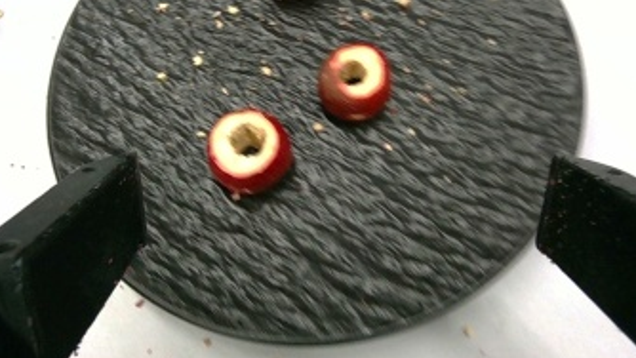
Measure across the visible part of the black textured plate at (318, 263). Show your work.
Actual size: about 19.7 cm
Opposite edges: (50, 124), (579, 124)
Size in pixels = 579 - 50 = 529 px
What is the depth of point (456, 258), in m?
0.134
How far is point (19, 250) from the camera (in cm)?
5.6
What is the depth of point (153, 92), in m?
0.174
